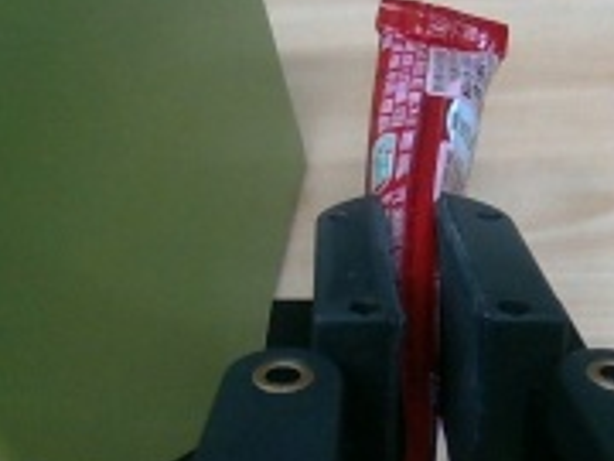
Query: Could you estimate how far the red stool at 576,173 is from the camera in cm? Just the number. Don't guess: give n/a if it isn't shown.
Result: n/a
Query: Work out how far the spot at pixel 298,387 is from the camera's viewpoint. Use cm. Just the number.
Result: 7.1
